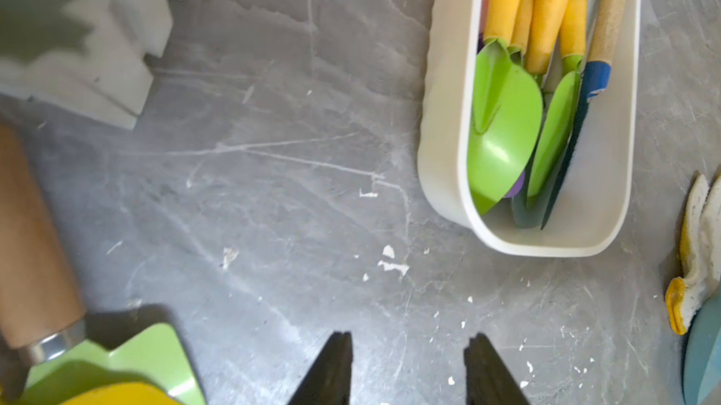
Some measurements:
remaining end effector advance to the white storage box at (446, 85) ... 13 cm
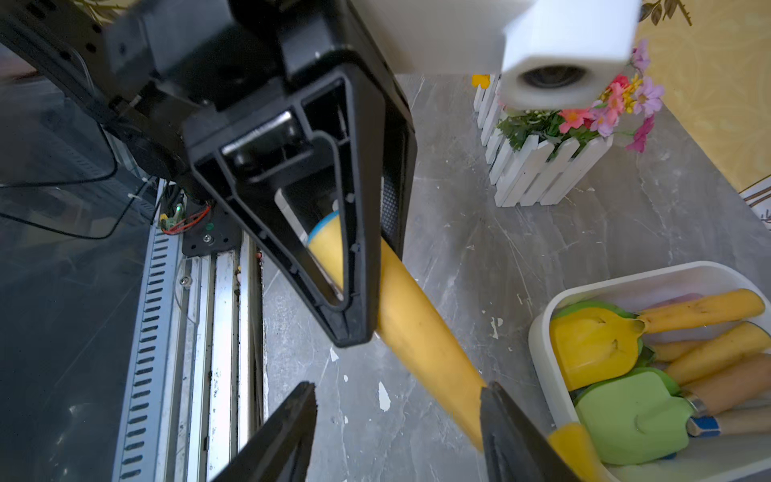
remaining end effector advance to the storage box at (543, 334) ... 14 cm
